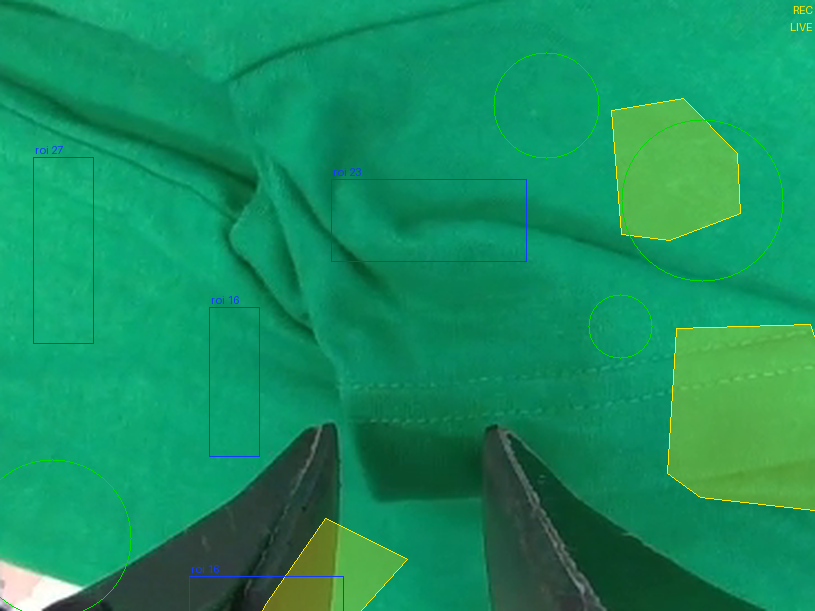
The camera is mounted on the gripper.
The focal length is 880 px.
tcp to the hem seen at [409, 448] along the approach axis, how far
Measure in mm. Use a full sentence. The remaining forward travel before the fingers are even with the hem seen at [409, 448] is 6 mm.
